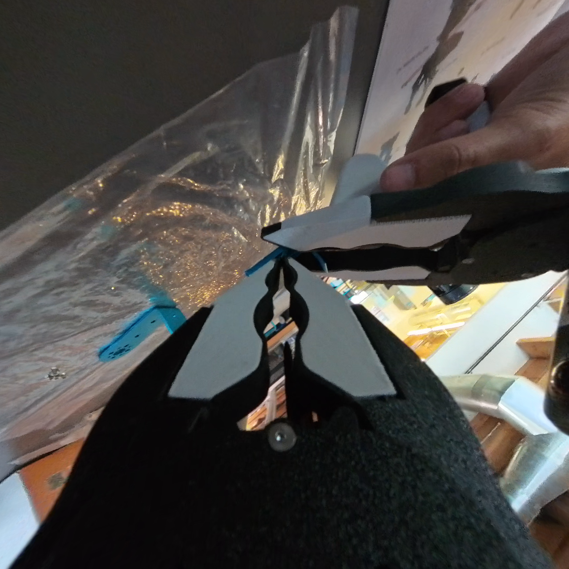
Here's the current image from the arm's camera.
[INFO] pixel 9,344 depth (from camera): 4.3 inches
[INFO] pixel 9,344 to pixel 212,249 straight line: 4.1 inches
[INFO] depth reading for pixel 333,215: 4.7 inches
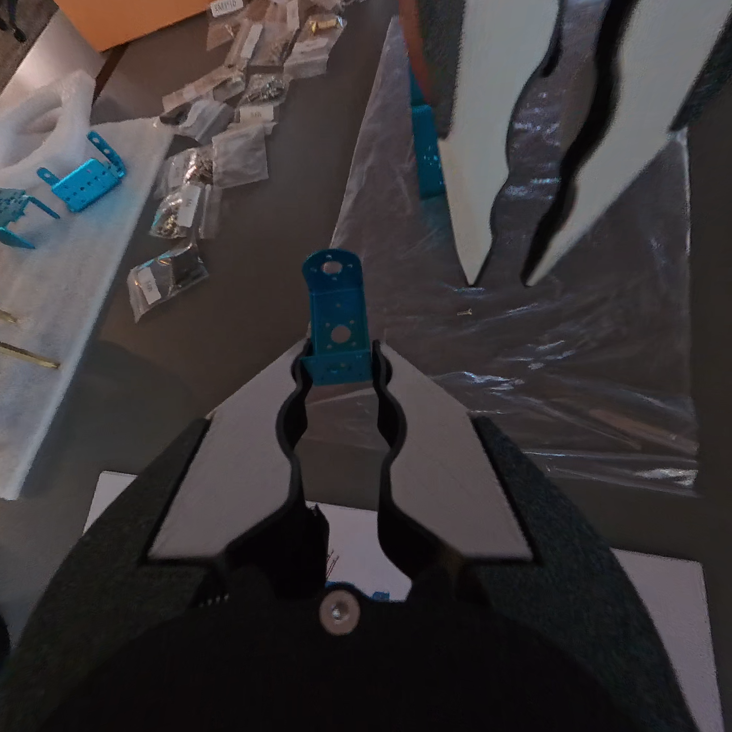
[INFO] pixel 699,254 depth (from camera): 6.8 inches
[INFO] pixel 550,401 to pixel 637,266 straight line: 3.0 inches
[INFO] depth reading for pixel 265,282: 8.8 inches
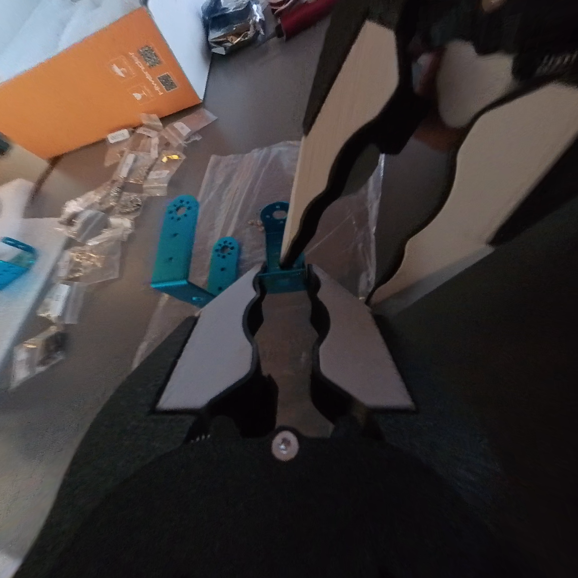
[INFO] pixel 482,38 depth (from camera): 3.0 inches
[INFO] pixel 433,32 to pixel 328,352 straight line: 4.3 inches
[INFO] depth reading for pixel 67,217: 11.0 inches
